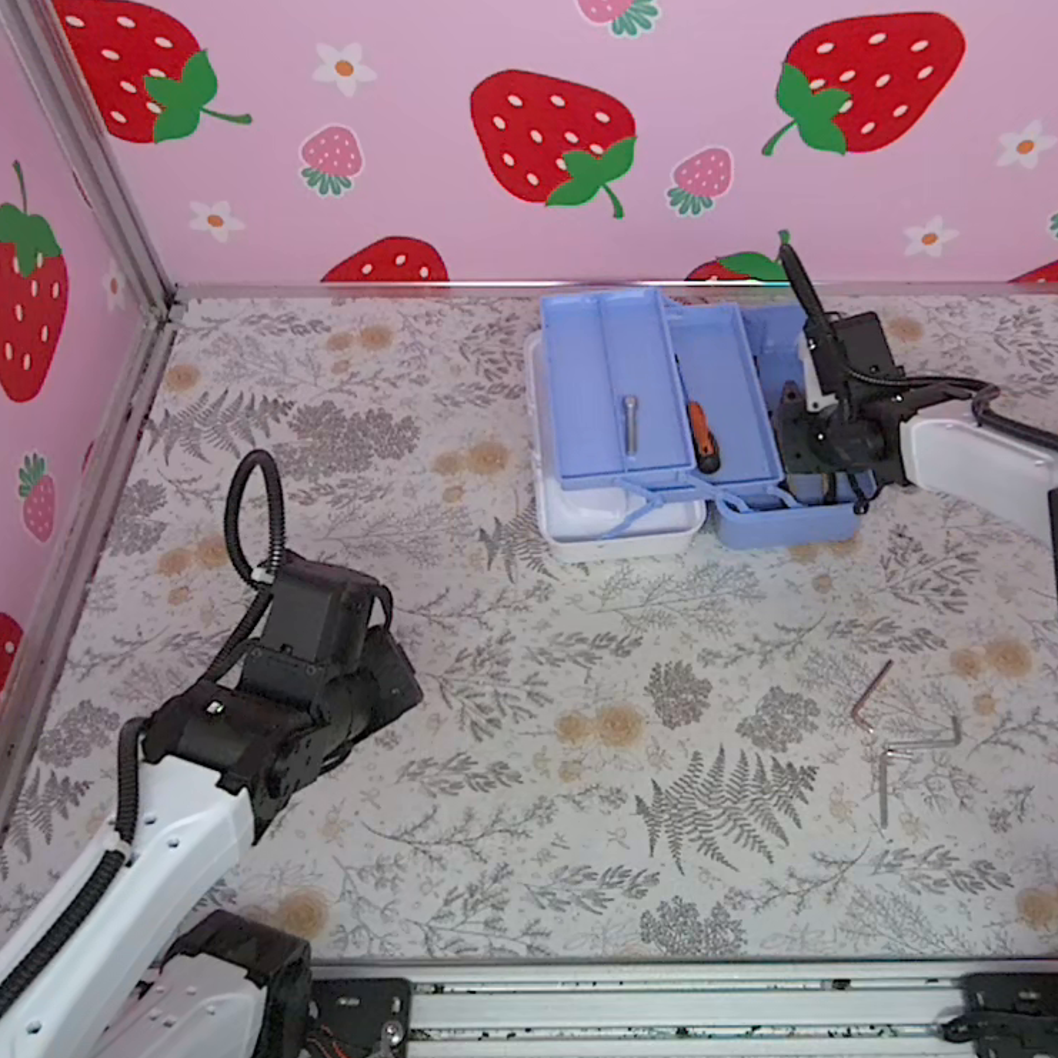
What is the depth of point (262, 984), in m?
0.645
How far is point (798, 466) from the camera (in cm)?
95.5
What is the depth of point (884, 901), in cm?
82.0
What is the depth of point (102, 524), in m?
1.064
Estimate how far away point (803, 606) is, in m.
0.985
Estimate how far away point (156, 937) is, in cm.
50.6
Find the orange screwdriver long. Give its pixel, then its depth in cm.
(703, 430), 100.0 cm
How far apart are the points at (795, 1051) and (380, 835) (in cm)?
35.4
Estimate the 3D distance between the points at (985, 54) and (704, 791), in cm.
75.8
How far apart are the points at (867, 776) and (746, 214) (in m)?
0.618
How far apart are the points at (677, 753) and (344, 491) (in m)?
0.426
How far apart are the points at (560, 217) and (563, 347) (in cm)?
21.2
